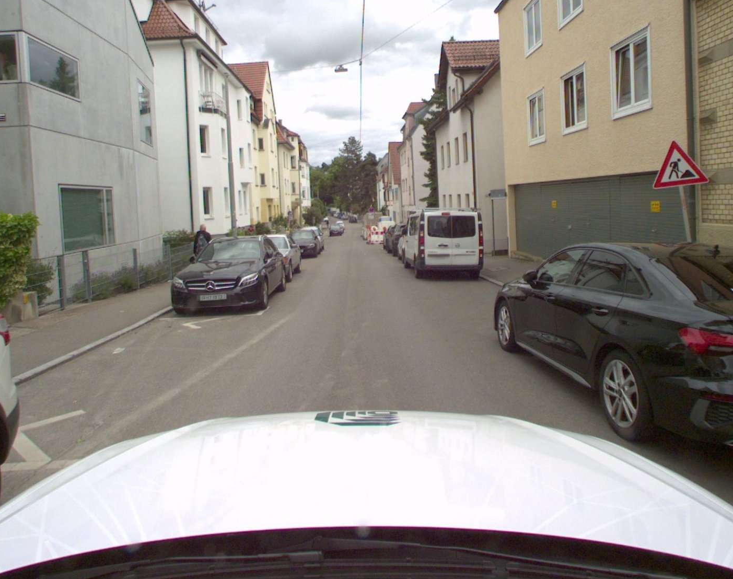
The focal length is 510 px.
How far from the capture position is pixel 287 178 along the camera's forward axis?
5880cm

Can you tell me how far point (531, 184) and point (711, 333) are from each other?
14392mm

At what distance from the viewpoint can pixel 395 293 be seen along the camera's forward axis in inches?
459

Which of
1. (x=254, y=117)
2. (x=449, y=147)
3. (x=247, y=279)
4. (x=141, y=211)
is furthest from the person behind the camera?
(x=254, y=117)

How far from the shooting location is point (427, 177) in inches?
1785

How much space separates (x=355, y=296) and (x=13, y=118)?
27.6ft

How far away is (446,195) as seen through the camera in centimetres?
2944

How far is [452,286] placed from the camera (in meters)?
13.1

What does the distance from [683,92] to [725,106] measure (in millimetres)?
1024

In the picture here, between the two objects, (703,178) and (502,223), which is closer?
(703,178)

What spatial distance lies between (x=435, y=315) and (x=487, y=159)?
1477cm

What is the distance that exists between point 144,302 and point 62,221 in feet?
10.4

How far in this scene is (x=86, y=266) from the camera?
13.0m

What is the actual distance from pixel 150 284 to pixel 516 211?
12.7m

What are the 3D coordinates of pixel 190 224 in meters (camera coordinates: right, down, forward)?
(-8.80, -3.18, 24.69)

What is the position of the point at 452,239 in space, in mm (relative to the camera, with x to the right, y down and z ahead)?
(2381, -1414, 14235)

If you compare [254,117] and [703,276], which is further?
[254,117]

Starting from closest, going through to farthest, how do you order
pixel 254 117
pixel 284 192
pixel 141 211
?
1. pixel 141 211
2. pixel 254 117
3. pixel 284 192

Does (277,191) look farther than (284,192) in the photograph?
No

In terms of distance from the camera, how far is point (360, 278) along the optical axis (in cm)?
1471

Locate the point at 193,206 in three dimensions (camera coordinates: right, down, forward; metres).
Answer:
(-8.61, -4.09, 24.51)

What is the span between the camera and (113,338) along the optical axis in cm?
799

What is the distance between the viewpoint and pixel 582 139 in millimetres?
12216
